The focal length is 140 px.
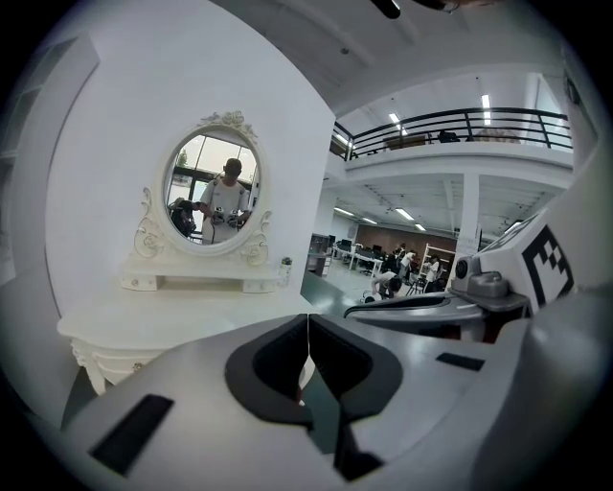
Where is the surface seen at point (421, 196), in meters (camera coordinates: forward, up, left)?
(3.128, 1.328, -3.024)

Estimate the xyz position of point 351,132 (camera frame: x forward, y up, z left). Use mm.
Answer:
(3107, 2949, -1131)

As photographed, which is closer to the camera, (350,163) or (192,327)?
(192,327)

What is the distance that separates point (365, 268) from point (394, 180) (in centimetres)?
398.6

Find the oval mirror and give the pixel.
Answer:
(213, 193)

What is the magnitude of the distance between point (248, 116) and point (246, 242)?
2.151ft

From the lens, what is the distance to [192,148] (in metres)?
0.495

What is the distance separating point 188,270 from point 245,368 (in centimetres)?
67.5

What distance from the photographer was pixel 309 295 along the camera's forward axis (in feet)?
8.297

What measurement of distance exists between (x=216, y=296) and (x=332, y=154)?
335.9 cm

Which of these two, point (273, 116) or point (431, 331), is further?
point (273, 116)

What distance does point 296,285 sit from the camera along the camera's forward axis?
0.938 m

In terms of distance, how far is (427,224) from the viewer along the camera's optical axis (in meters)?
4.700

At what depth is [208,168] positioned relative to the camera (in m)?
0.566

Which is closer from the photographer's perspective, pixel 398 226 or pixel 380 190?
pixel 380 190

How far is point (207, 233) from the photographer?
0.618 metres

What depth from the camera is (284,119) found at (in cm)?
67.1

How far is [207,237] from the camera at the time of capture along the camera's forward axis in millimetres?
620
